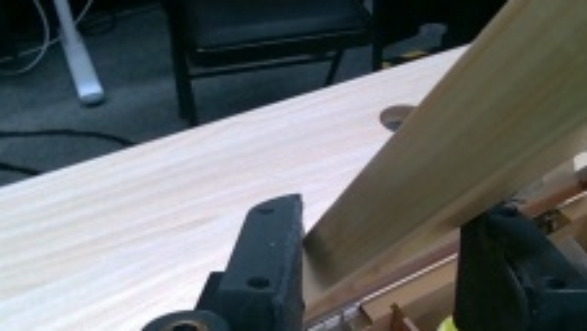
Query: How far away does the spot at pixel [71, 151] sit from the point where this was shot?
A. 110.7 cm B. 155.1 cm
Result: B
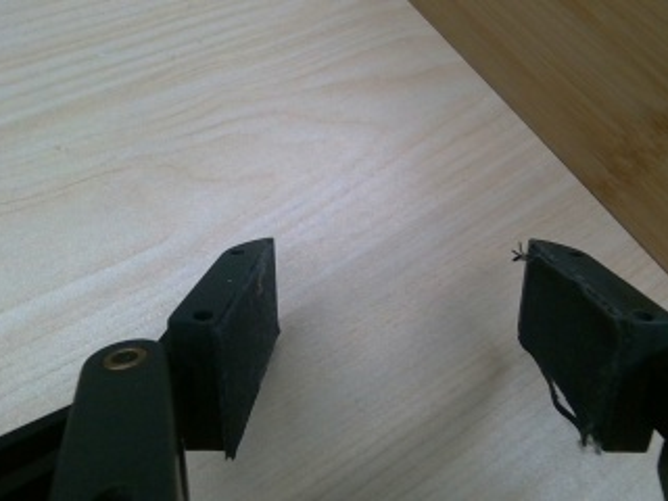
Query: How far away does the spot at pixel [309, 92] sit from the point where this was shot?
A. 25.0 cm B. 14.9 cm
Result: B
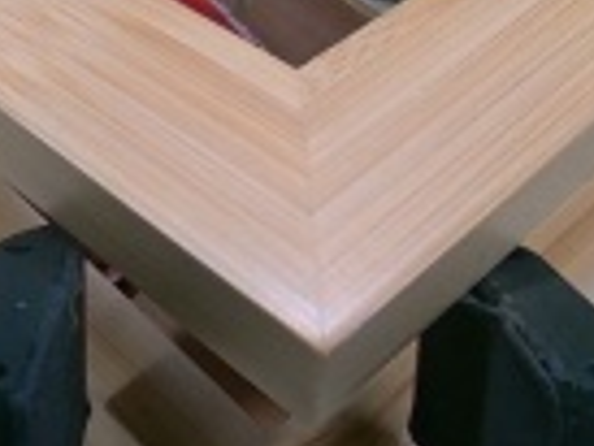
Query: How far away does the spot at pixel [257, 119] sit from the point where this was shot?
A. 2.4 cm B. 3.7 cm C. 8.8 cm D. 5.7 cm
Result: C
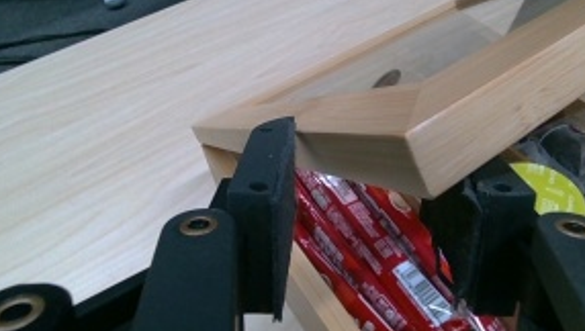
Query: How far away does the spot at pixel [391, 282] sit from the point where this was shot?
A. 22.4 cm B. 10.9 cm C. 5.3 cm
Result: A
